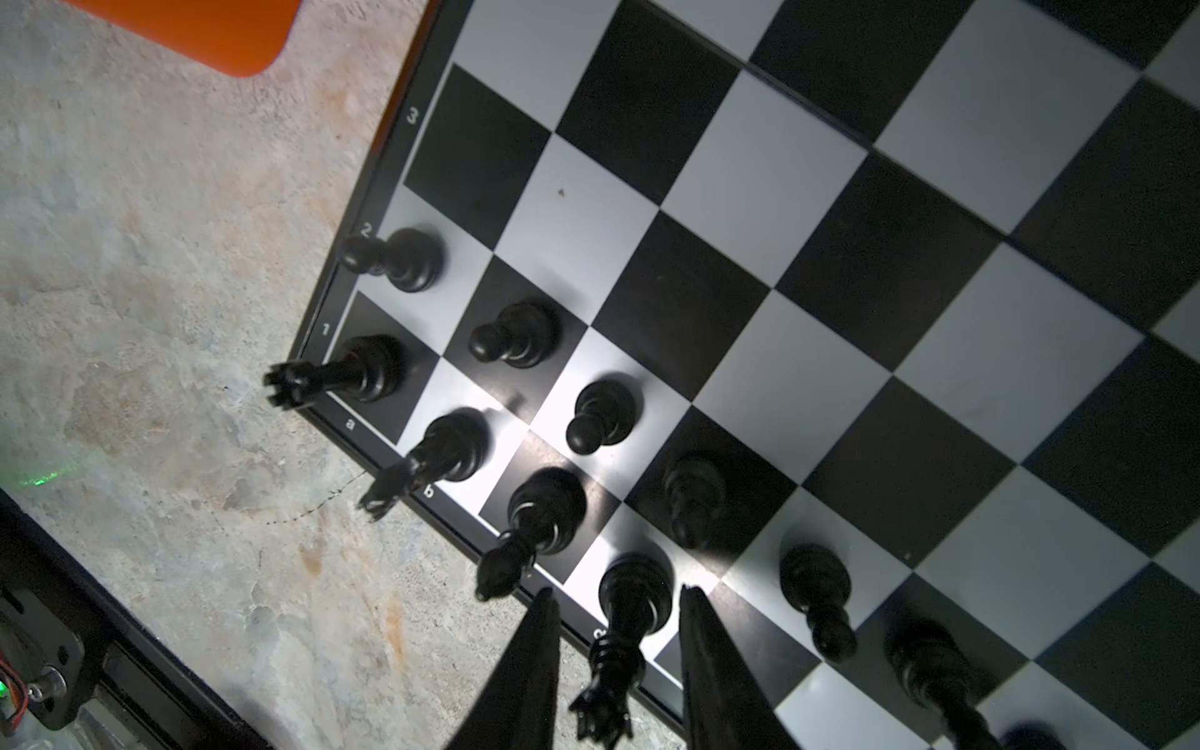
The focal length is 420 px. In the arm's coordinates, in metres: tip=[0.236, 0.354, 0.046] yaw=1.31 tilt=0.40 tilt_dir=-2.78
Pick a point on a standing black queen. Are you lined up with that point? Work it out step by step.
Standing black queen: at (610, 655)
Going straight down, the gripper lands at: (616, 596)
Error right in the picture ≈ 0.002 m
Error up in the picture ≈ -0.005 m
Picture right, in the arm's axes = (cos(yaw), sin(yaw)) = (cos(1.31), sin(1.31)) = (0.258, 0.966)
Picture up, in the arm's axes = (-sin(yaw), cos(yaw)) = (-0.966, 0.258)
Move = error right * picture right + error up * picture up = 0.002 * (0.258, 0.966) + (-0.005) * (-0.966, 0.258) = (0.005, 0.001) m
New position = tip + move = (0.236, 0.354) + (0.005, 0.001) = (0.241, 0.355) m
Length of the move = sqrt(0.005^2 + 0.001^2) = 0.005 m
Lined up (within 0.02 m)? 0.005 < 0.02, so yes
